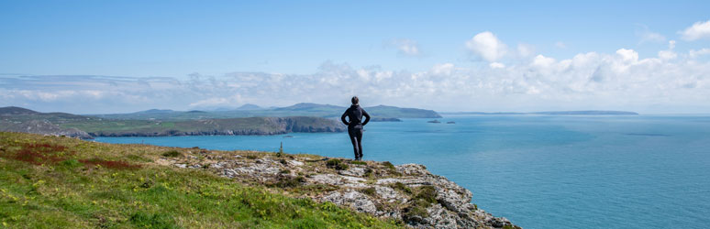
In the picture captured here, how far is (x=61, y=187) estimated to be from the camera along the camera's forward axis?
1409 cm

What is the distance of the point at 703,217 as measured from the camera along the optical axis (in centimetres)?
6669

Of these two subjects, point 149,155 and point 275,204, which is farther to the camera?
point 149,155

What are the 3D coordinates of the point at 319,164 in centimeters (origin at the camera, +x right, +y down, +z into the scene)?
(-227, 321, 2378)

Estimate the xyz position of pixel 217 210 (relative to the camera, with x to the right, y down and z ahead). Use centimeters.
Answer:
(-496, 347, 1341)

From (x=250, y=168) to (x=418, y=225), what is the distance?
11.0m

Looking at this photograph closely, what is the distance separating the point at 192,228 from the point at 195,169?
10.4 metres

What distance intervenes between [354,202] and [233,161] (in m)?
10.2

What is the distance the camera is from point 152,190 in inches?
582

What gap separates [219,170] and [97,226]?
33.3 ft

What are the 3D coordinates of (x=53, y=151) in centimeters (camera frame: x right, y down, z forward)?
(-1661, 205, 2042)

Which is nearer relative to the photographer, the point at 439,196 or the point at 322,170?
the point at 439,196

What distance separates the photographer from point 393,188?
61.8 feet

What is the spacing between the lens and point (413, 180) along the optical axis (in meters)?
21.0

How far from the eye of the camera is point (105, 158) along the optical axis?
803 inches

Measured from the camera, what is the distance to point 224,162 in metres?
22.7

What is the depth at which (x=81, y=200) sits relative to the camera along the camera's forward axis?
12.6 m

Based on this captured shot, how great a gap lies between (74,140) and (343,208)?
2258 centimetres

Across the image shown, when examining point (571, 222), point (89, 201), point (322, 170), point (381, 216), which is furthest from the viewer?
point (571, 222)

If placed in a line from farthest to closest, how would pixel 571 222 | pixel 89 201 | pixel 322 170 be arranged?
pixel 571 222, pixel 322 170, pixel 89 201

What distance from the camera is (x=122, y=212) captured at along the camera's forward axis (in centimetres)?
1190

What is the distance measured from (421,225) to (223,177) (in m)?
10.5

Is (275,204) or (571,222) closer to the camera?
(275,204)
